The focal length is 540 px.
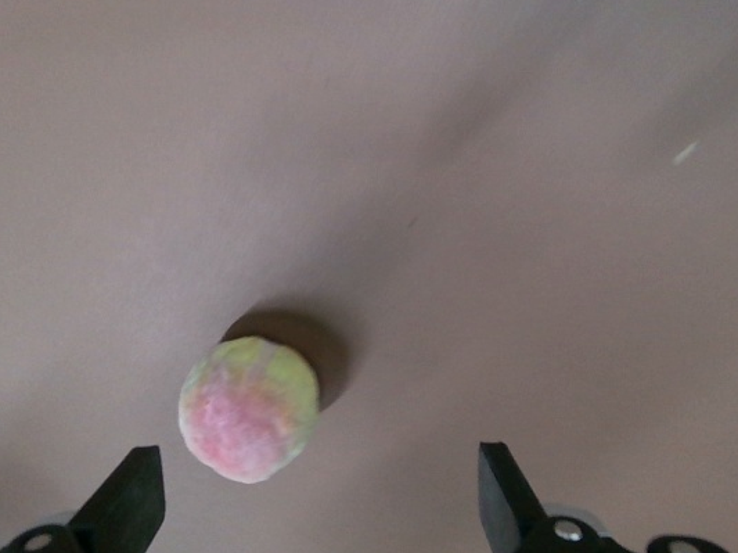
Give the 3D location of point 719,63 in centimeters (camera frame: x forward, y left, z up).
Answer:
(22.3, -14.7, 9.0)

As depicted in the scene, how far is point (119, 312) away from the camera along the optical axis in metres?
0.32

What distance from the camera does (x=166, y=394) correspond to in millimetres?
344

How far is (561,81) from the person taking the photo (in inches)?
9.24

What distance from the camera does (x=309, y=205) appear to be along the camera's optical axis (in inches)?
10.87

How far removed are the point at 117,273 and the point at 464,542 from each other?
28.0 cm

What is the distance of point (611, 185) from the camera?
0.822 feet

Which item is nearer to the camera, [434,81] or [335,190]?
[434,81]

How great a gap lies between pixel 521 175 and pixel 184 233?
180 millimetres

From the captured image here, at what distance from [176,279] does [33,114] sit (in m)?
0.12

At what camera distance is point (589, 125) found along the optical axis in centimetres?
24.1

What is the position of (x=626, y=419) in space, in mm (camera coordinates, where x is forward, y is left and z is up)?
(303, -143, -79)

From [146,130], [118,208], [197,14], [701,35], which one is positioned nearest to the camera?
[701,35]

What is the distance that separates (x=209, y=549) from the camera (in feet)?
1.32

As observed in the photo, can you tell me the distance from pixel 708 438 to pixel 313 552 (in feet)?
0.87

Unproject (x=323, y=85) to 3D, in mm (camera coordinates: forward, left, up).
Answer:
(249, 22, 90)

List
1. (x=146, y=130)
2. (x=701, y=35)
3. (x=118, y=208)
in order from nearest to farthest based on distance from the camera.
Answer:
(x=701, y=35) → (x=146, y=130) → (x=118, y=208)

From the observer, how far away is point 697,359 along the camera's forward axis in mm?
282

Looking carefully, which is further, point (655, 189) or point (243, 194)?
point (243, 194)

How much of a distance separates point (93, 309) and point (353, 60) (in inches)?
8.57

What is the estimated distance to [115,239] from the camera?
30.1 centimetres

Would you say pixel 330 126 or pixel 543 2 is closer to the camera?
pixel 543 2

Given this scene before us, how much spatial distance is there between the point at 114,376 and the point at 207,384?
10.8 centimetres
